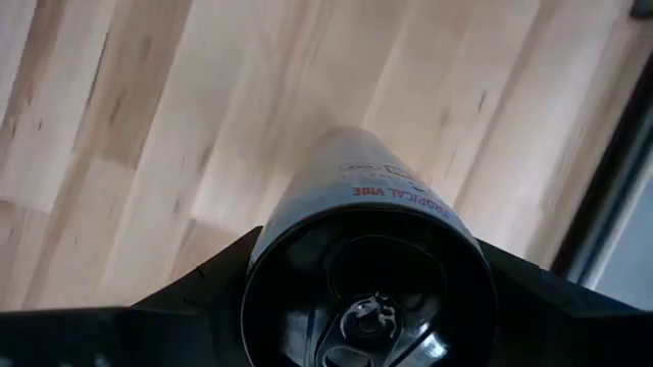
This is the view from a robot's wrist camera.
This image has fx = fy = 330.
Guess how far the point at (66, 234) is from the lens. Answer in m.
0.229 m
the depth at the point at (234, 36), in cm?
22.2 cm
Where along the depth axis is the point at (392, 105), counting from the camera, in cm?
23.7 cm
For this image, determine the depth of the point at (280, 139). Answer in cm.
23.4 cm
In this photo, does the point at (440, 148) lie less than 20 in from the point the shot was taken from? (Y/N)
Y
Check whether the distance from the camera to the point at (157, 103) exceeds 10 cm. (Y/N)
Y
